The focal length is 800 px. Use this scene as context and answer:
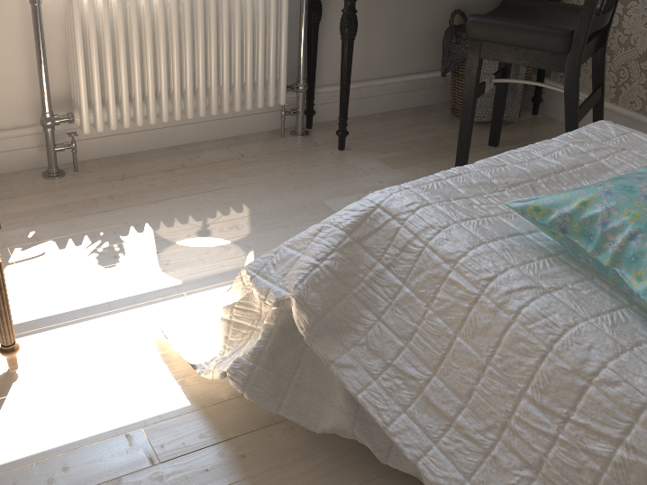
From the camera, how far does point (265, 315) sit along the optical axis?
5.64ft

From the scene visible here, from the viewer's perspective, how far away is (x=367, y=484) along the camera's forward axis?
1.58 m

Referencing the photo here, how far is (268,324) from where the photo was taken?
1.60 meters

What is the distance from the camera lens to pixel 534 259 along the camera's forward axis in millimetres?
1350

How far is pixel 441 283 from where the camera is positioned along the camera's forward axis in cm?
139

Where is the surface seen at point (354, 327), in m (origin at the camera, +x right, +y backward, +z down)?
(0.06, -1.50, 0.16)

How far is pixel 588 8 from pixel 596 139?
2.72 feet

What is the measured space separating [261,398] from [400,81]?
219 centimetres

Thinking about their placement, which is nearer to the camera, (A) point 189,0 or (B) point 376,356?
(B) point 376,356

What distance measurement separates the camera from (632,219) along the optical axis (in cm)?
125

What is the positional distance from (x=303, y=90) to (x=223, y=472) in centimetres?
184

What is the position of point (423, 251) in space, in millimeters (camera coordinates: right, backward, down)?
(181, -1447, 15)

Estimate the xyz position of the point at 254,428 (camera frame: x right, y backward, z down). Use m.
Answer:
(-0.15, -1.69, 0.39)

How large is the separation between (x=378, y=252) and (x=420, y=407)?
0.31 meters

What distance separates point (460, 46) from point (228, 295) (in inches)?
72.3

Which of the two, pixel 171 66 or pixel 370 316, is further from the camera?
pixel 171 66

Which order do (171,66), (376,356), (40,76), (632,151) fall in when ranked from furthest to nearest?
(171,66), (40,76), (632,151), (376,356)

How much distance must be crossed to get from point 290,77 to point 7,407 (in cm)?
187

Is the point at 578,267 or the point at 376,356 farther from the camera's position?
the point at 376,356

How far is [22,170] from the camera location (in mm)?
2772

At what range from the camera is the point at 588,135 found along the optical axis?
179cm

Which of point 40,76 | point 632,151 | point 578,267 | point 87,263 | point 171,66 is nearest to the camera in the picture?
point 578,267

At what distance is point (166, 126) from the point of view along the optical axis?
118 inches
